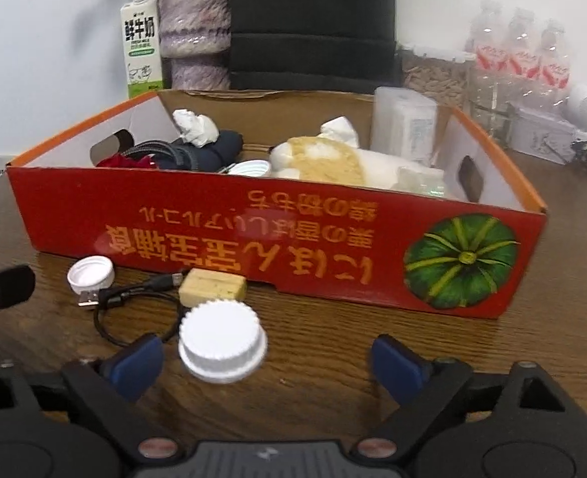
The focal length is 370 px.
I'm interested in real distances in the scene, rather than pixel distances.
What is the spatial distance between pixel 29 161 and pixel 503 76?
24.29 inches

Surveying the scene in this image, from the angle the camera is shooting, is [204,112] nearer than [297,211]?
No

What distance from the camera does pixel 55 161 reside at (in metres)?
0.243

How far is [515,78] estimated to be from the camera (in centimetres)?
48.3

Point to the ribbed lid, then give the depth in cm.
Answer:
[222,347], 15.9 cm

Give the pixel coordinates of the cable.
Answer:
[116, 296]

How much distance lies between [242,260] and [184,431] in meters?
0.096

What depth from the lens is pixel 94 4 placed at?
64.4 centimetres

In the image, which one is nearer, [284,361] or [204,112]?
[284,361]

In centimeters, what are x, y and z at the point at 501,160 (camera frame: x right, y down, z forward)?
(14.0, -5.3, 21.9)

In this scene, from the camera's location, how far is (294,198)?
0.569 feet

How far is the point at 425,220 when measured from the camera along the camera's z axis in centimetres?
16.7

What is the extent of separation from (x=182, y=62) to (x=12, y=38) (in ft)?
2.259

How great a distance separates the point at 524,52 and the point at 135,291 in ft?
2.117

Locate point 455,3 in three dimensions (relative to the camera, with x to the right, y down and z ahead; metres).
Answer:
(0.284, -0.402, 0.503)

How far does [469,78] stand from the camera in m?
0.480

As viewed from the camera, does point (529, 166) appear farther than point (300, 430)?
Yes

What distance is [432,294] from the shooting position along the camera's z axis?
0.627ft

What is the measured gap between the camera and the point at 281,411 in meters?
0.149
